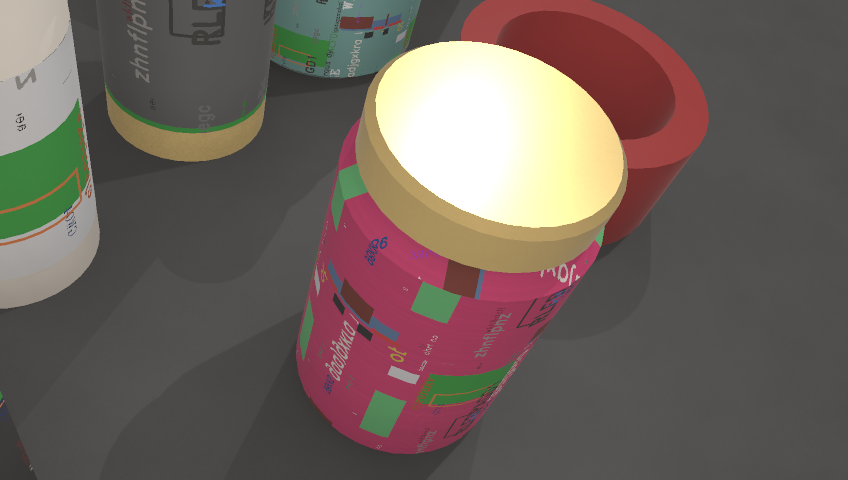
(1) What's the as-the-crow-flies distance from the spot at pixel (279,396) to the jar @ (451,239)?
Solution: about 10.8 centimeters
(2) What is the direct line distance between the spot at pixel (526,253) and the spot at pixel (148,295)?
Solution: about 14.3 centimeters
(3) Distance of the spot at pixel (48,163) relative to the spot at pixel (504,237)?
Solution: about 12.5 centimeters
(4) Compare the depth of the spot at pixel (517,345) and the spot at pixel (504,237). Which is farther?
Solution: the spot at pixel (517,345)
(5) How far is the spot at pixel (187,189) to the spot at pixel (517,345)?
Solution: about 14.8 centimeters
